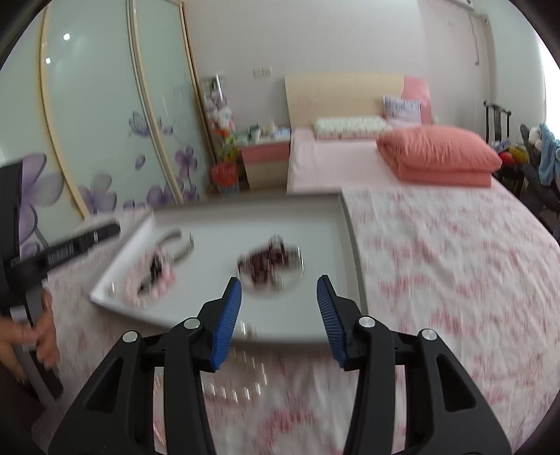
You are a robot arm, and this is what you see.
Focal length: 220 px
> Depth order question: does point column 182, row 243 come after the dish seen at column 271, row 270 going away from the camera? Return a boolean.
true
> Depth order question: does point column 265, row 368 come after point column 331, row 57 going away from the camera? Return a boolean.
false
> Depth order question: does point column 195, row 288 come after point column 320, row 389 going away from the camera? Return a boolean.
true
